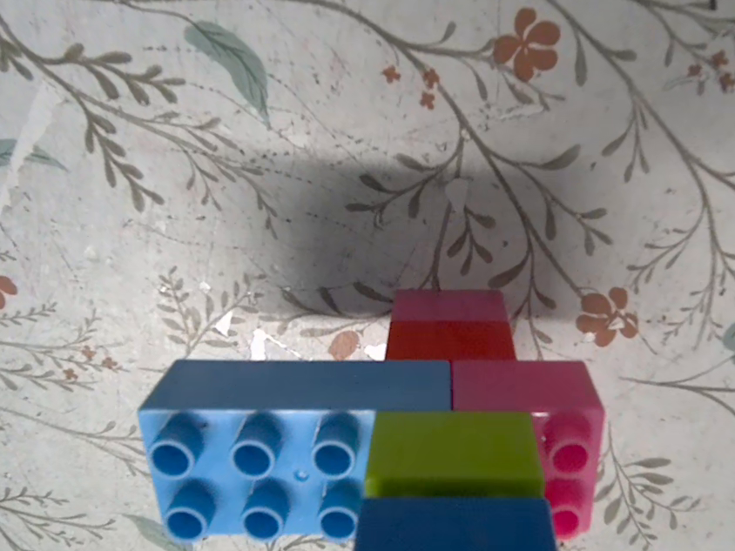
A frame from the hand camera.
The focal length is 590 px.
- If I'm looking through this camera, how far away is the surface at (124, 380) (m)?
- 0.19 m.
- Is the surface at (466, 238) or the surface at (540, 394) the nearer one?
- The surface at (540, 394).
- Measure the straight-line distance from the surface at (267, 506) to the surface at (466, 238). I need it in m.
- 0.08 m.
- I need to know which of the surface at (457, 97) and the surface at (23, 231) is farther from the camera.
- The surface at (23, 231).
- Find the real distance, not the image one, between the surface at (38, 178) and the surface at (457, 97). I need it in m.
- 0.11 m.
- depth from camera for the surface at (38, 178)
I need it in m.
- 0.17 m.
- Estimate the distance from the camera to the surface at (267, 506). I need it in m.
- 0.13 m.
